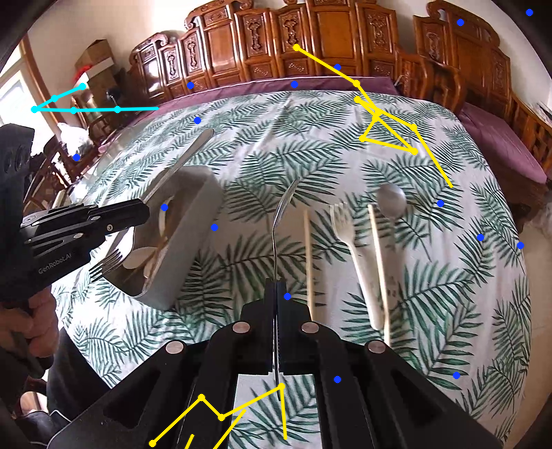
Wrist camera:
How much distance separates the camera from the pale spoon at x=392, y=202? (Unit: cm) Around 24.7 centimeters.
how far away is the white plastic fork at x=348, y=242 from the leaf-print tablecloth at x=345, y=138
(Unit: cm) Around 22.6 centimeters.
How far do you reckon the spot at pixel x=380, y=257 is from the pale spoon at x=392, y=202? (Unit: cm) Around 8.2 centimeters.
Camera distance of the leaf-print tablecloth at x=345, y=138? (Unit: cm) Around 35.5 centimeters.
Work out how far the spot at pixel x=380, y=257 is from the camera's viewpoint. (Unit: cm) Around 21.6 centimeters.
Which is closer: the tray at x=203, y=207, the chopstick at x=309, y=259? The chopstick.
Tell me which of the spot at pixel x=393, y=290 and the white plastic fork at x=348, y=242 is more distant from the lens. The white plastic fork at x=348, y=242.
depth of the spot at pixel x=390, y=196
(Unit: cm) Around 24.9 centimeters.
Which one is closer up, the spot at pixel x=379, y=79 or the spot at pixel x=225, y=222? The spot at pixel x=225, y=222.
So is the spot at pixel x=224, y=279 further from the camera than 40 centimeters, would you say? No.
